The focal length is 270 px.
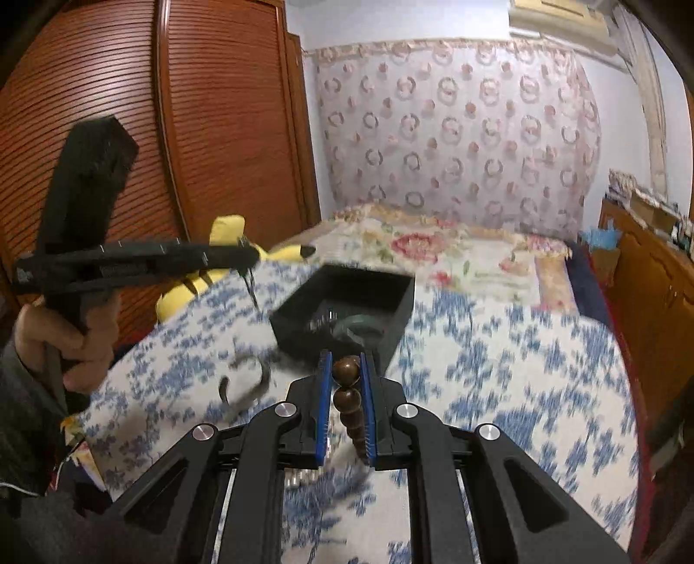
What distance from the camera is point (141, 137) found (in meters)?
0.589

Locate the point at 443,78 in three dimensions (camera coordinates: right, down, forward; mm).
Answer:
(720, -1567, 1389)

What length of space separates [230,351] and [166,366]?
10.6 cm

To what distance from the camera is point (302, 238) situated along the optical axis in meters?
1.243

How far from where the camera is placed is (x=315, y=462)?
67 millimetres

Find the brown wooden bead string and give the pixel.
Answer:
[349, 401]

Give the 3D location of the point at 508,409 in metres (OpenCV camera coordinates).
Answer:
(0.157, 0.113, 0.205)

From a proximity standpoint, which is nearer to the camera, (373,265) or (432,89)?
(373,265)

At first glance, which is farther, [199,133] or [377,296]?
[199,133]

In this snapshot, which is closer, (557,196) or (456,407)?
(456,407)

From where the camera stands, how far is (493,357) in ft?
0.859

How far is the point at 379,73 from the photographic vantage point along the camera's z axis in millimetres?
1556

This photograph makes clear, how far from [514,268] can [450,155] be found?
1.229 m

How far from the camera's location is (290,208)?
1.356m

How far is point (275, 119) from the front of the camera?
108.2 cm

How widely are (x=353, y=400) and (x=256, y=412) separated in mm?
175

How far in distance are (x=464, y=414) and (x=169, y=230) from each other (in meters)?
1.023

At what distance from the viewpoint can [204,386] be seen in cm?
27.3
